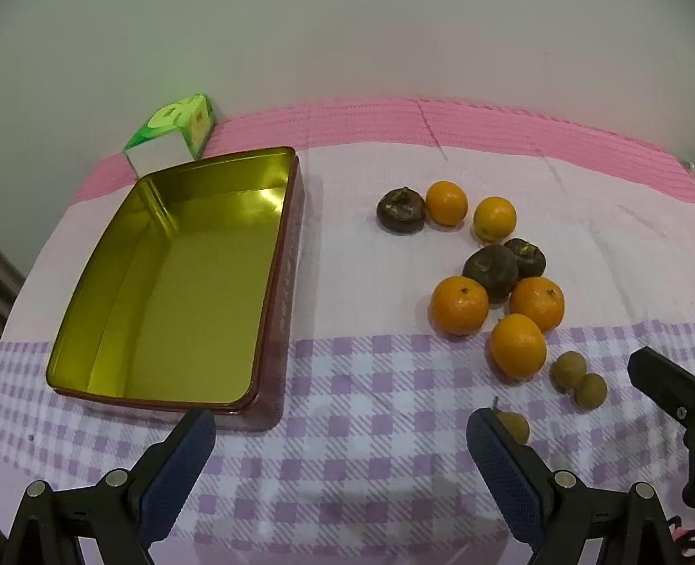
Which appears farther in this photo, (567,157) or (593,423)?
(567,157)

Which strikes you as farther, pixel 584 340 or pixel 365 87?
pixel 365 87

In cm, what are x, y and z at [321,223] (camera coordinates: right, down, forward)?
(-2.2, -5.1, 28.1)

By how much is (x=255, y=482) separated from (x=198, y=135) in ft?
1.372

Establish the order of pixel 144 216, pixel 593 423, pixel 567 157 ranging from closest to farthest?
pixel 593 423, pixel 144 216, pixel 567 157

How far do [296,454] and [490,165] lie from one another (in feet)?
1.121

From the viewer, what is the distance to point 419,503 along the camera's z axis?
0.145 m

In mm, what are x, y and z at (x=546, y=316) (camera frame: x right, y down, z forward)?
(130, 19, 183)

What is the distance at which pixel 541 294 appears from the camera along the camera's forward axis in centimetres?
18.6

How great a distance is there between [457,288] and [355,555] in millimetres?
168

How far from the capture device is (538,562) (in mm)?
37

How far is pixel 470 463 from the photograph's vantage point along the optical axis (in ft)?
0.513

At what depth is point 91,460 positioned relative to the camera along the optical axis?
0.158 m

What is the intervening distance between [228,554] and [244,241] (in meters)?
0.240

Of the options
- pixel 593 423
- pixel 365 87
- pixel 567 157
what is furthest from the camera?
pixel 365 87

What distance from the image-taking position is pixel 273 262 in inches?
7.43

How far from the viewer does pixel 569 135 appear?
0.391 metres

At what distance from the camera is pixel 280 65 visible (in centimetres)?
39.0

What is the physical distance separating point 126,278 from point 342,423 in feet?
0.778

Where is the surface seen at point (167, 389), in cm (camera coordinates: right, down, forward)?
(-12.6, 7.2, 19.3)

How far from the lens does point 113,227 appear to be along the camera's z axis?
0.239 meters

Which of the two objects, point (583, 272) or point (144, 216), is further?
point (144, 216)

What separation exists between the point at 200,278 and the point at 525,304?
0.810 feet
